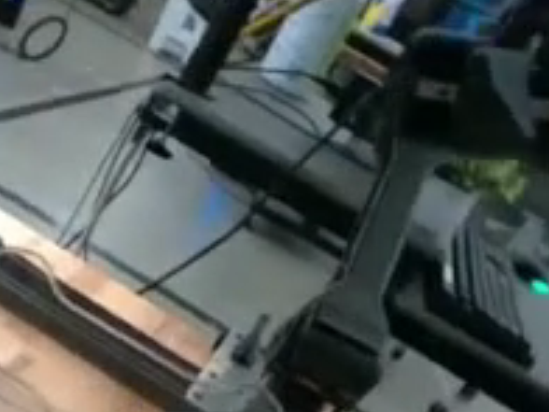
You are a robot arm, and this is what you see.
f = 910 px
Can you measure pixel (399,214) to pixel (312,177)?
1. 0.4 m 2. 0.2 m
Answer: 1.
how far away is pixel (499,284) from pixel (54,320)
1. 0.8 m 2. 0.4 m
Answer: 1.
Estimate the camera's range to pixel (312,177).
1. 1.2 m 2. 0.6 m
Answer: 1.
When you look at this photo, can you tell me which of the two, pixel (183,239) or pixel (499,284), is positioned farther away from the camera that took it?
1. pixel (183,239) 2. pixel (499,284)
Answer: 1.
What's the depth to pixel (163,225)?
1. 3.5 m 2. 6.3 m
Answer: 1.
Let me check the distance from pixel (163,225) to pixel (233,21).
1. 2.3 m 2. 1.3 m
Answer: 1.
